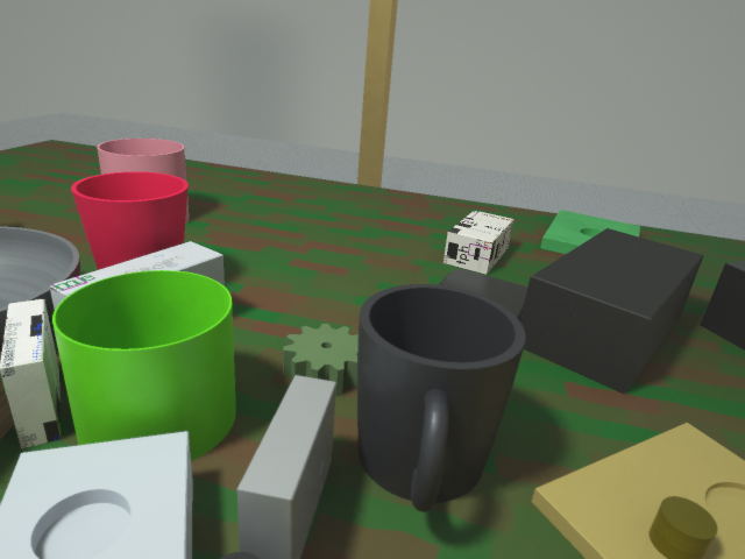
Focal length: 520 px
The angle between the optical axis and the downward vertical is 65 deg.
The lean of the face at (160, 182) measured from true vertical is 8 deg.
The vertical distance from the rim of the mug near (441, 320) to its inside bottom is 7.9 cm.
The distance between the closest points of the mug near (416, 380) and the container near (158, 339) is 6.5 cm.
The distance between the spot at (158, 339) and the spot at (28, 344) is 6.9 cm.
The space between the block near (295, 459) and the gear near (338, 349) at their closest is 4.8 cm.
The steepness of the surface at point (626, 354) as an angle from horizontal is 90 deg.
